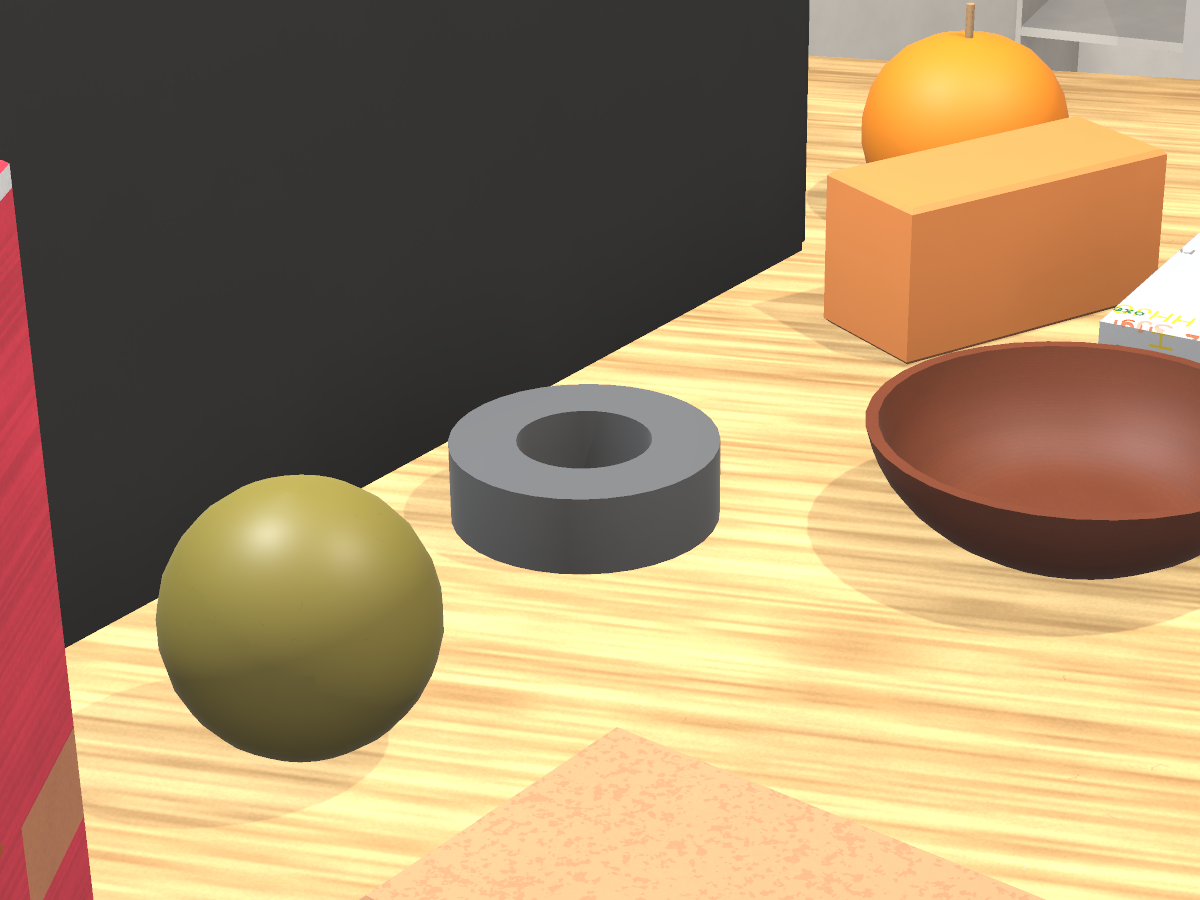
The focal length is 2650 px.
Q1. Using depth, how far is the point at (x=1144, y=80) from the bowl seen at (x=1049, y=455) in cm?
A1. 32.8 centimeters

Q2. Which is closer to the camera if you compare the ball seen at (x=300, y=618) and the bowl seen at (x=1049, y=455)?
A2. the ball

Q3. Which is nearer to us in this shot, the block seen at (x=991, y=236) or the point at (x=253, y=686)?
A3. the point at (x=253, y=686)

